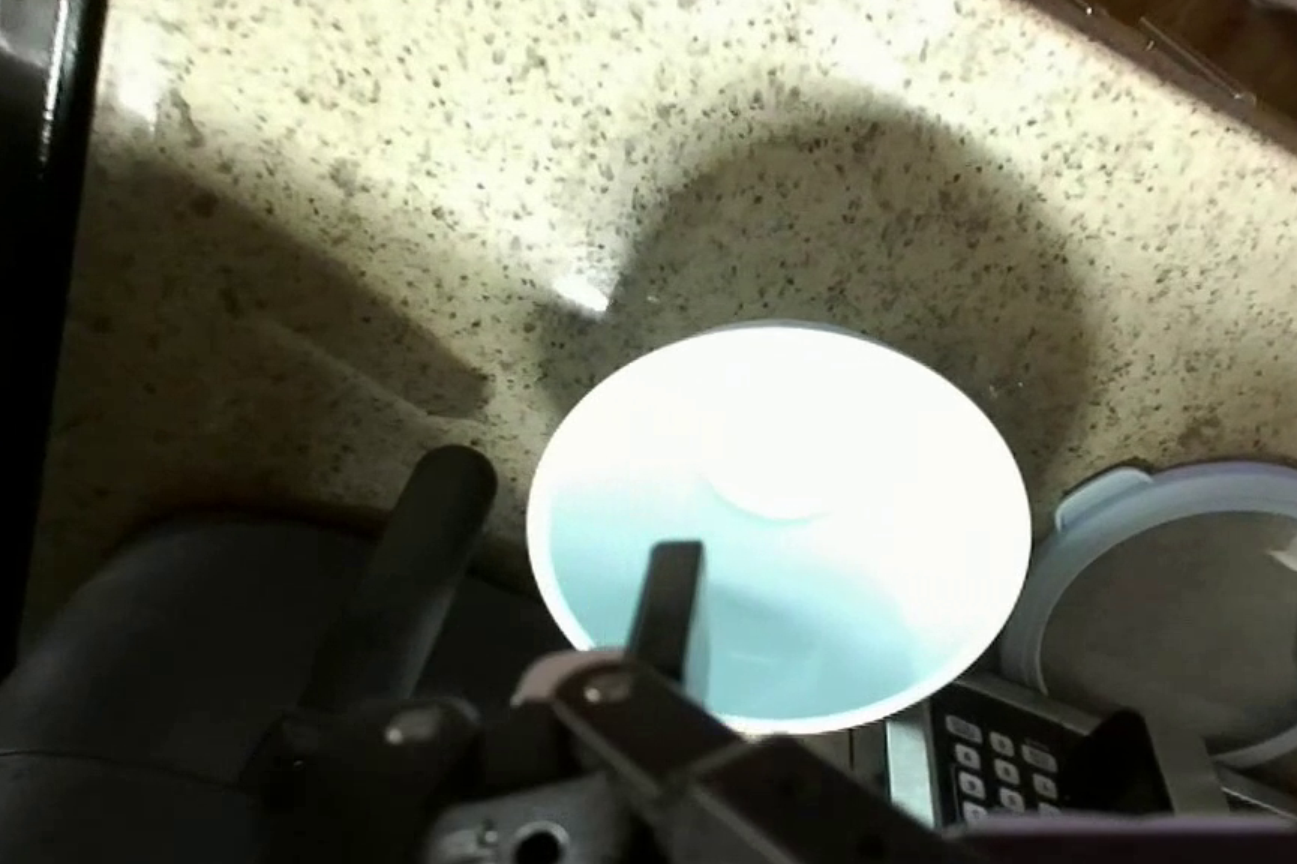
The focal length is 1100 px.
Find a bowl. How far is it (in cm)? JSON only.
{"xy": [783, 515], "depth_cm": 48.2}
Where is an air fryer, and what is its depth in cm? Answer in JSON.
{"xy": [65, 831], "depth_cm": 33.6}
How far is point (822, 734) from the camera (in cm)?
47.7
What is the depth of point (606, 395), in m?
0.364
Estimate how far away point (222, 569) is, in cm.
43.7
